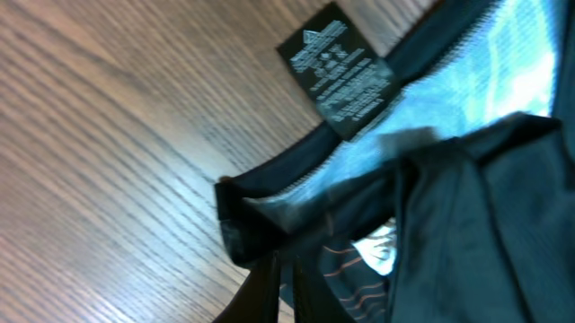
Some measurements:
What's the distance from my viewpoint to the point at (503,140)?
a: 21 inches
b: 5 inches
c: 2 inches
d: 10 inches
b: 5 inches

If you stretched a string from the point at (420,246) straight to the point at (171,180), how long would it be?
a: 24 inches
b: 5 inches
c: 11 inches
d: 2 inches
b: 5 inches

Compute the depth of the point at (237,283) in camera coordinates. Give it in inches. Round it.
6 inches

